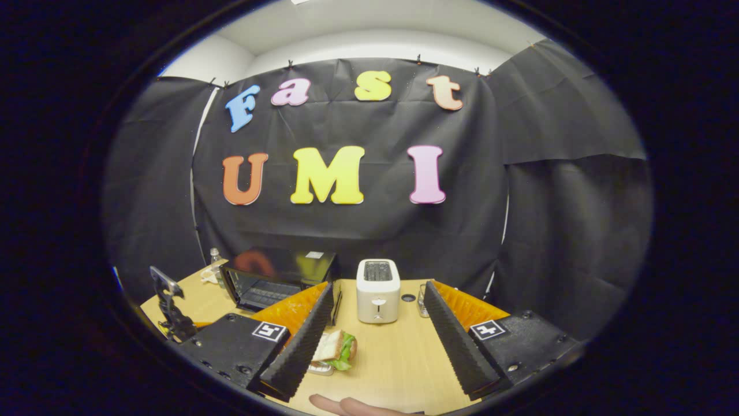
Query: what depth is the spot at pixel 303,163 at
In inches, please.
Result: Approx. 33.3 in.
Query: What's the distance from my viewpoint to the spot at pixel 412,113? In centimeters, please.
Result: Approx. 80.7 cm.
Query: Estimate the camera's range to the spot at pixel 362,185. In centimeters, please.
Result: Approx. 87.0 cm.
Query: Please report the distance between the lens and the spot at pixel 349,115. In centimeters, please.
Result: Approx. 82.4 cm.
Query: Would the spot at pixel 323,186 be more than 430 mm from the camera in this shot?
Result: Yep.
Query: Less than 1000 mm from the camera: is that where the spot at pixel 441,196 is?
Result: Yep.
